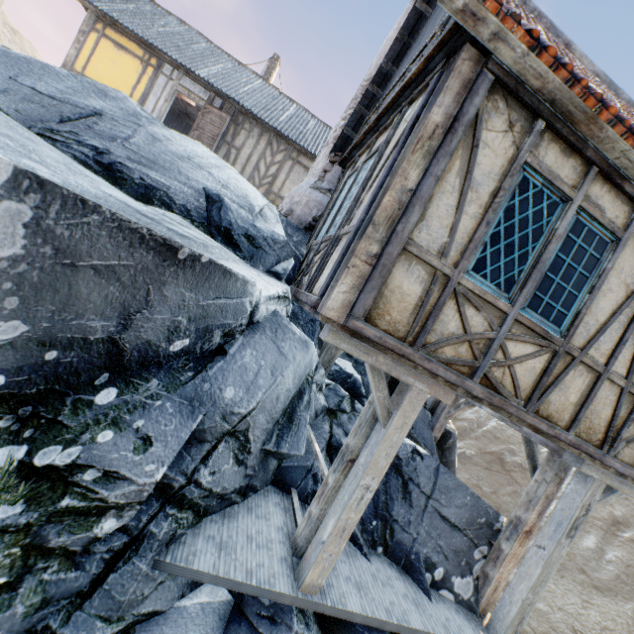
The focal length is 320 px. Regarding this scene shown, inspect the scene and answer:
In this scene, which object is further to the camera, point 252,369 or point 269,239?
point 269,239

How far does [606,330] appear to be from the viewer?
153 inches

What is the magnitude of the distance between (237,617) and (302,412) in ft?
8.91

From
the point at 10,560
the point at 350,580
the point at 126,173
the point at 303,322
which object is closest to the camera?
the point at 10,560

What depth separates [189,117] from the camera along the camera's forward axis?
17641 mm

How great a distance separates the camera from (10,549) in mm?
2316

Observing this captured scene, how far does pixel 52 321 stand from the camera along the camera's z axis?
2.29m

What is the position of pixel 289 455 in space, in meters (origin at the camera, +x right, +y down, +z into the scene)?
(-0.42, 2.11, 4.84)

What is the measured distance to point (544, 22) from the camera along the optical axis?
5.25 meters

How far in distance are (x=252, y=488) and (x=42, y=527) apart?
2846 millimetres

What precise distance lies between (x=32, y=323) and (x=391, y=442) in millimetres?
3547

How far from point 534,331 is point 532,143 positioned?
80.3 inches

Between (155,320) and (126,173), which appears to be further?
(126,173)

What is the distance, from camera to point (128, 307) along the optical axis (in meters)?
2.66

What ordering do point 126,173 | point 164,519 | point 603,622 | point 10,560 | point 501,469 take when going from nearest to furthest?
point 10,560 < point 164,519 < point 126,173 < point 603,622 < point 501,469

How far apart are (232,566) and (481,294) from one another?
13.7 feet

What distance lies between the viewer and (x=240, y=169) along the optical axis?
14.0m

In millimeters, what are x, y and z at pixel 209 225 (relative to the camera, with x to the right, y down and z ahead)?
(-1475, -1258, 4352)

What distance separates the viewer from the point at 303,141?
14.1 metres

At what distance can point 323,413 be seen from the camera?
22.2 ft

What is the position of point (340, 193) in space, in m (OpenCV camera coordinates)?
(0.44, -2.32, 5.97)

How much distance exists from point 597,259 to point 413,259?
7.77ft

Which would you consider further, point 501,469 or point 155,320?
point 501,469
